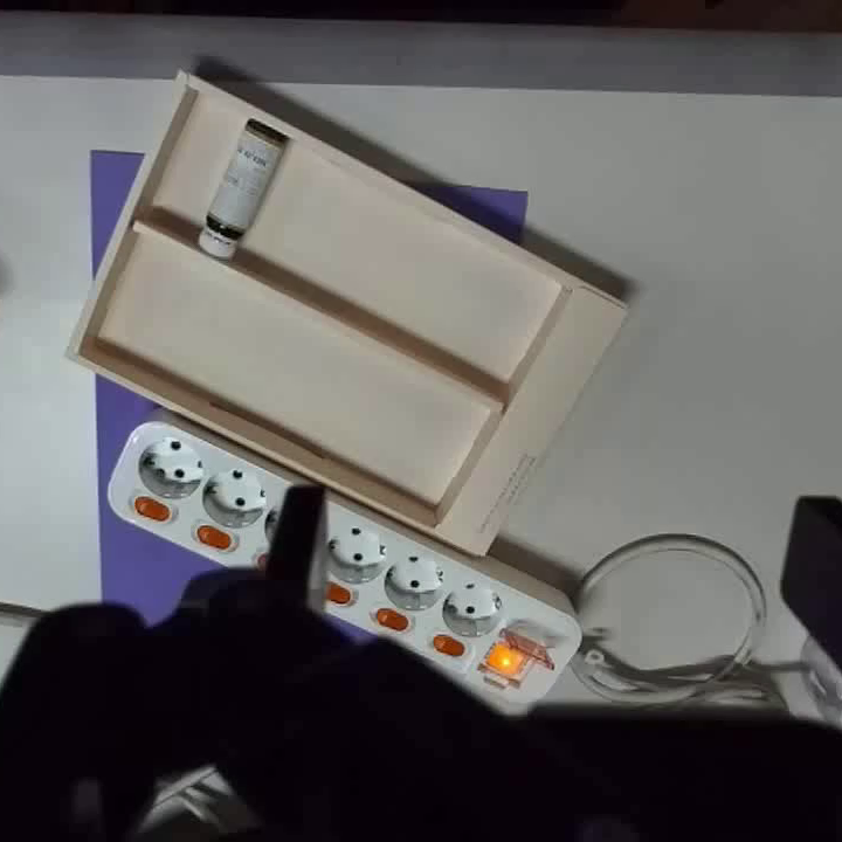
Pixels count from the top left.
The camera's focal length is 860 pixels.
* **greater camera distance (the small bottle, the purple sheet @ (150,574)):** The purple sheet
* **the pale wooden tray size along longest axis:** 28.8 cm
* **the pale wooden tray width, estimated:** 18.5 cm
